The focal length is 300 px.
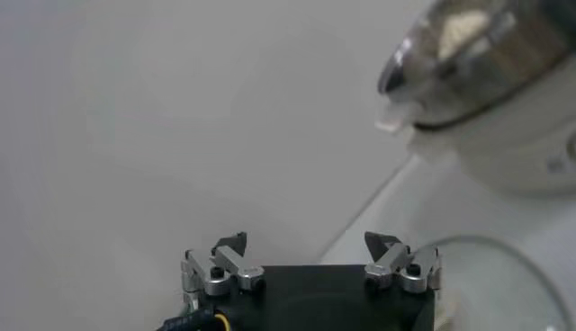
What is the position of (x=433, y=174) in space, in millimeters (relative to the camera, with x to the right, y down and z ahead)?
(279, 11, 577)

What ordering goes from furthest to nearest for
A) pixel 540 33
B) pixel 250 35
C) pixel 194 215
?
pixel 194 215 → pixel 250 35 → pixel 540 33

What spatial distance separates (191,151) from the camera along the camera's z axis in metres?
0.664

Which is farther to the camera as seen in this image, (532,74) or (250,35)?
(250,35)

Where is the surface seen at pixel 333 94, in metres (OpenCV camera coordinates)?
(0.096, -0.166, 0.668)

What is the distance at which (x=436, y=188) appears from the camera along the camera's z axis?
0.538 m

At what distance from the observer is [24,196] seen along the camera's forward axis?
65.4 cm

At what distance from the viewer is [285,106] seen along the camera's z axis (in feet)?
2.180

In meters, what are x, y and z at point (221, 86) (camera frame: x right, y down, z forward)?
(-0.150, -0.178, 0.644)

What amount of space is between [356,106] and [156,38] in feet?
1.503

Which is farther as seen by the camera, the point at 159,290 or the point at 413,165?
the point at 159,290

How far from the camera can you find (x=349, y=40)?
64.7 cm

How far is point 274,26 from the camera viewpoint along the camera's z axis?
629 mm

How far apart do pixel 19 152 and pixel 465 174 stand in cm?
89.8

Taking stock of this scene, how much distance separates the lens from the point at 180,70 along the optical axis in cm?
63.1

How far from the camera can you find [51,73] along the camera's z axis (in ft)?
2.013

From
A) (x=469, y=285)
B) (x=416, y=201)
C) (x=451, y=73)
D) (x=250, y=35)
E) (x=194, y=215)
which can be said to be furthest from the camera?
(x=194, y=215)

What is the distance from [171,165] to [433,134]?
0.539m

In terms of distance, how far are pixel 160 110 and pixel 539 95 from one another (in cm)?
63.7

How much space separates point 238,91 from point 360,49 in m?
0.286

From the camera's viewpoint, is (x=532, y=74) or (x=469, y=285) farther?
(x=469, y=285)

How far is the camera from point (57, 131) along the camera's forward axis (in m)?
0.634

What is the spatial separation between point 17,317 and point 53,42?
0.650m
